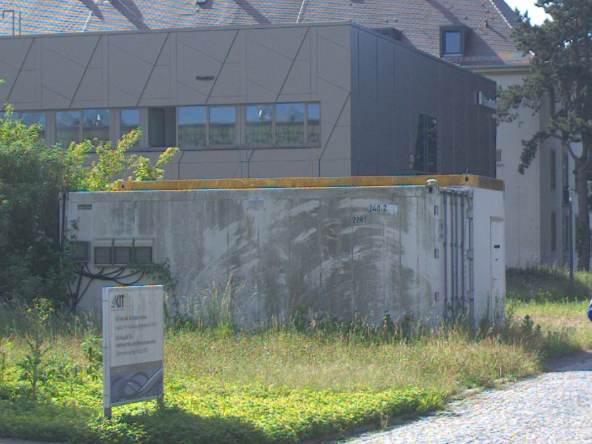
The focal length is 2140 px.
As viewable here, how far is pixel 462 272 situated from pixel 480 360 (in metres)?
6.16

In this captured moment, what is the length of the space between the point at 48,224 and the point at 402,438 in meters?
16.7

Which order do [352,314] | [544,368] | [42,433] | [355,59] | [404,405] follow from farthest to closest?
1. [355,59]
2. [352,314]
3. [544,368]
4. [404,405]
5. [42,433]

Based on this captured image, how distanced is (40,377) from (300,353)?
8226mm

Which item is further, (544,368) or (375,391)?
(544,368)

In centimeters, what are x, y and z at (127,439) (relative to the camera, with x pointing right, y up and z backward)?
(-135, -173, -1710)

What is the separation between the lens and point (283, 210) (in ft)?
106

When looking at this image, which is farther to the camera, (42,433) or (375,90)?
(375,90)

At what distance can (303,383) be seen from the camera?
74.3 ft

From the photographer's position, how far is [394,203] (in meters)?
31.8

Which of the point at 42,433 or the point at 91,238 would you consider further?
the point at 91,238

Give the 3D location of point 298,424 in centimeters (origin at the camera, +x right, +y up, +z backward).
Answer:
(2, -166, -1769)

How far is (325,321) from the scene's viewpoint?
105 ft

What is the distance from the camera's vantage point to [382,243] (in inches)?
1255

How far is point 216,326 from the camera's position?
30.5 meters

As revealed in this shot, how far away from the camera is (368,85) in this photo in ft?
256

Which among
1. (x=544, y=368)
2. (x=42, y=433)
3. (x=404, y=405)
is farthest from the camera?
(x=544, y=368)

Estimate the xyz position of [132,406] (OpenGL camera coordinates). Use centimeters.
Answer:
(-139, -156, -1820)

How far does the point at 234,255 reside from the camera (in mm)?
32552

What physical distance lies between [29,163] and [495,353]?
10110mm

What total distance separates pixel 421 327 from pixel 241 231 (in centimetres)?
332

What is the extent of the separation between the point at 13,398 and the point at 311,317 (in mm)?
13462

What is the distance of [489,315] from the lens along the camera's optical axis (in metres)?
31.6
